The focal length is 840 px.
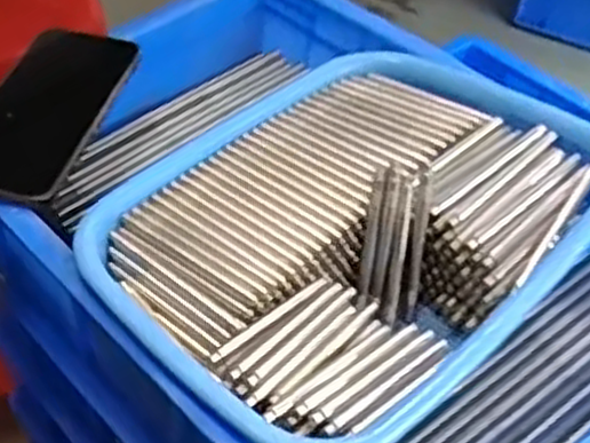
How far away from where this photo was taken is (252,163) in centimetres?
52.2

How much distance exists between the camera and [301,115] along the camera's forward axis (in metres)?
0.552

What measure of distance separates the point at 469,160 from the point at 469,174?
0.010 meters

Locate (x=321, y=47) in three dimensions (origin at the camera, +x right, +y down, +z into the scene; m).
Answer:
(0.016, -0.125, 0.643)

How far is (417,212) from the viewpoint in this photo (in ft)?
1.629

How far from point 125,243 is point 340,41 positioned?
0.832 feet

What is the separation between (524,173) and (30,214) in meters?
0.280

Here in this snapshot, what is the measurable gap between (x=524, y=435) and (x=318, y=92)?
25.0 centimetres

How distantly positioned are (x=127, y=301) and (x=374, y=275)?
0.148 metres

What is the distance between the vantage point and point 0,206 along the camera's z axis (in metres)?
0.461

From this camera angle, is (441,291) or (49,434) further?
(49,434)

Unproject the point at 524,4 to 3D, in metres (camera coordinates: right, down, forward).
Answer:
(0.364, -0.353, 1.544)

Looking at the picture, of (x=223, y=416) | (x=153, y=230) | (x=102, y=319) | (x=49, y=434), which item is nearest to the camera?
(x=223, y=416)

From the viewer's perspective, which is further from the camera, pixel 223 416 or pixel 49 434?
pixel 49 434

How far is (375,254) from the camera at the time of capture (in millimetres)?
500

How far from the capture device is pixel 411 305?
0.511 meters

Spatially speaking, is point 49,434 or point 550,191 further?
point 49,434

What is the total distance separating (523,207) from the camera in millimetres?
503

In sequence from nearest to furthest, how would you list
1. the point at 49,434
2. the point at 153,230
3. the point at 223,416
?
the point at 223,416
the point at 153,230
the point at 49,434

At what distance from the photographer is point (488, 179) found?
51.7cm

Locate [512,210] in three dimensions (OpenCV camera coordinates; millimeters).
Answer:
(116, -5, 502)

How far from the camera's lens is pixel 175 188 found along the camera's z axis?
19.40 inches

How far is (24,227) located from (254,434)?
18.1 centimetres
